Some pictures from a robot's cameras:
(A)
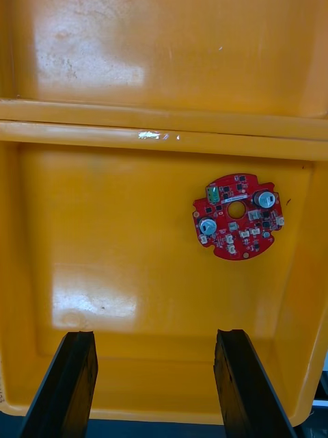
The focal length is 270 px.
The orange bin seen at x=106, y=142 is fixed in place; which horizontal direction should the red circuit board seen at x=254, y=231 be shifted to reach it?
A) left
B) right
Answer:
A
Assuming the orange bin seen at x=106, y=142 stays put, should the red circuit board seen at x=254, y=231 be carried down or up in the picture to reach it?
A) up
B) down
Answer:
A
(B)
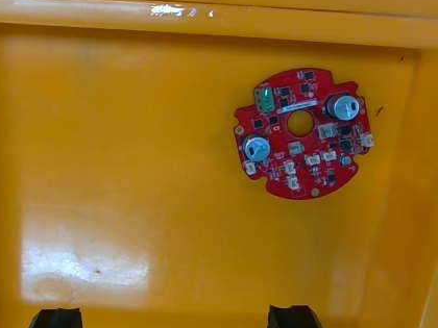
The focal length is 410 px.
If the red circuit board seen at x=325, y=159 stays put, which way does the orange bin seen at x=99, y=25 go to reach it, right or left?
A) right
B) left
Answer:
A
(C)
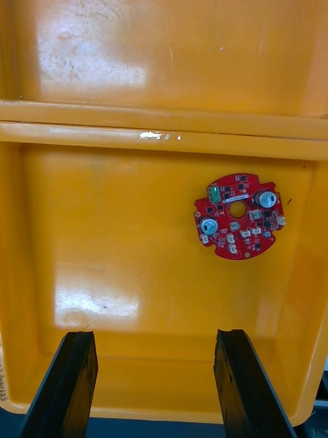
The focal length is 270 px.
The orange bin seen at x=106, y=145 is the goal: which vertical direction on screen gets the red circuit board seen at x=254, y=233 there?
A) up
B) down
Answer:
A
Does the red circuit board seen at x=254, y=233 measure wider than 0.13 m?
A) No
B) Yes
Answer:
A
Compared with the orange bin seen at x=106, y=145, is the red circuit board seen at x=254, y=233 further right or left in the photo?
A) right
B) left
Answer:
A
